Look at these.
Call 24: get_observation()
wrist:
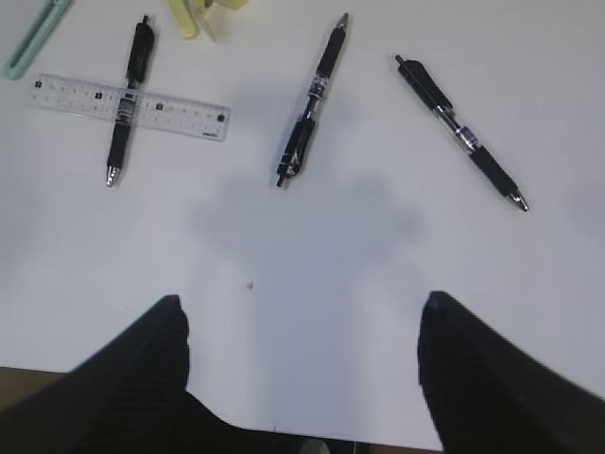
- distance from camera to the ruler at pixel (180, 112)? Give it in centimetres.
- 37 centimeters
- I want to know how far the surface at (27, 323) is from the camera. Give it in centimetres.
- 37 centimeters
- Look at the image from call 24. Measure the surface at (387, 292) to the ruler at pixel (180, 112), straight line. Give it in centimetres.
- 21 centimeters
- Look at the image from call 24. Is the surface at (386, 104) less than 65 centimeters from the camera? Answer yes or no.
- yes
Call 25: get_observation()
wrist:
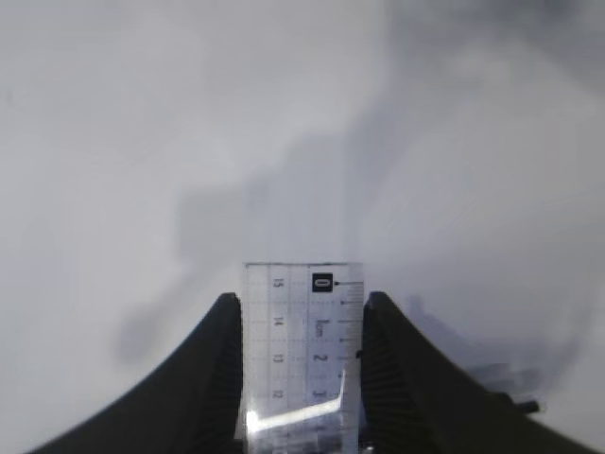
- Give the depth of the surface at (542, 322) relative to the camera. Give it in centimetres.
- 16 centimeters
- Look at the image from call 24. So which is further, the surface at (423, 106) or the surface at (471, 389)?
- the surface at (423, 106)
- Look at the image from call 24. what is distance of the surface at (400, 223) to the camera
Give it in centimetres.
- 34 centimeters
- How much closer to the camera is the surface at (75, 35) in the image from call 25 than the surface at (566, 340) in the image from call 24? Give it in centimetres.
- 16 centimeters
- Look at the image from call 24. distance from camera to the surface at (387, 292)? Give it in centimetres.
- 33 centimeters
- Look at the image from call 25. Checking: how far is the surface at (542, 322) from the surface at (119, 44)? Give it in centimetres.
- 17 centimeters
